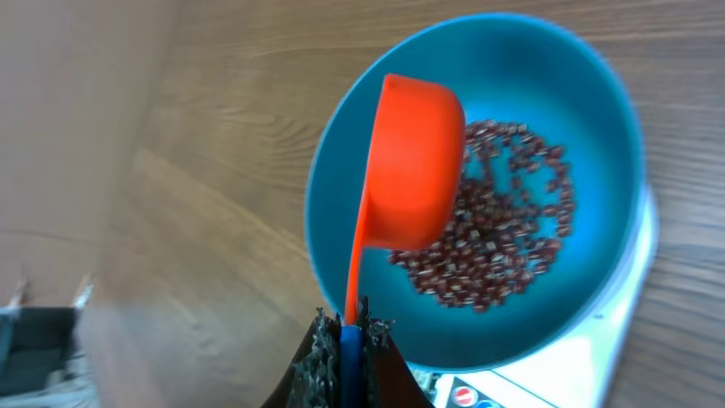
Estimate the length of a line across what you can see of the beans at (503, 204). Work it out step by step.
Real span ≈ 11.0 cm
Edge pixels: (444, 305), (543, 138)
Span in pixels = √((543 - 444)² + (305 - 138)²) = 194 px
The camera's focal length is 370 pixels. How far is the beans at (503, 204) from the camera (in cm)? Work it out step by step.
Distance from the camera = focal length × real span / span in pixels = 370 × 11.0 / 194 = 21.0 cm
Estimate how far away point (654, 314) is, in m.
0.188
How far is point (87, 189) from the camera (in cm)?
76.0
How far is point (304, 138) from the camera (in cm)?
40.9
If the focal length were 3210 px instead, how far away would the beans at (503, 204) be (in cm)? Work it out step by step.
Distance from the camera = focal length × real span / span in pixels = 3210 × 11.0 / 194 = 182.0 cm
